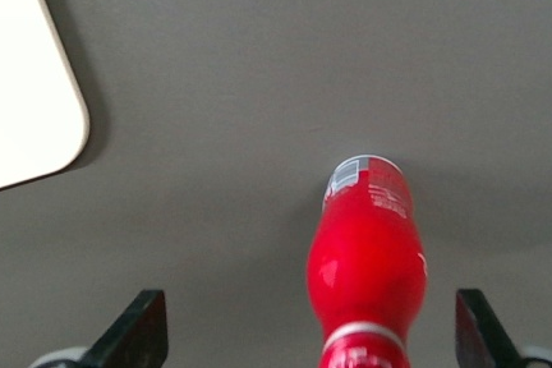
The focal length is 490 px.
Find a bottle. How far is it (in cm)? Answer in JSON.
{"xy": [363, 297], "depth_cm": 16.5}
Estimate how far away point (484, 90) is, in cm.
29.2
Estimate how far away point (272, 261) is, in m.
0.316
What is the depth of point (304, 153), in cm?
30.2
